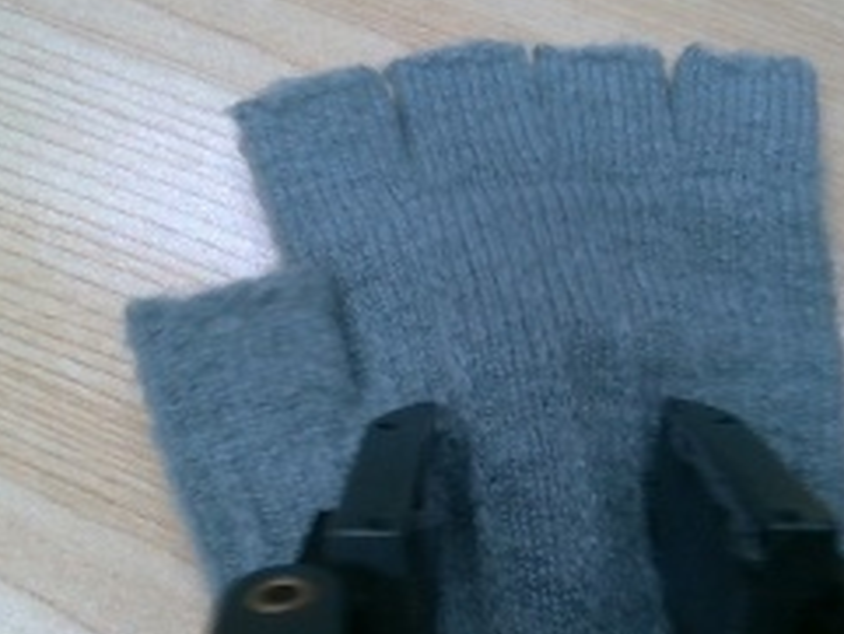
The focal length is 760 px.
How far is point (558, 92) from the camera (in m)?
0.115
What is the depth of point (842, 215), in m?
0.126
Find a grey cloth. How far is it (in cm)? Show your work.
Location: (544, 211)
Endpoints: (147, 399), (834, 330)
Size in the image = sqrt((834 - 147)**2 + (399 - 330)**2) = 690 px
Real size ~ 10.4 cm
Distance from the camera = focal length * real size / size in the image = 760 * 10.4 / 690 = 11.5 cm
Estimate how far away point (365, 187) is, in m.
0.110
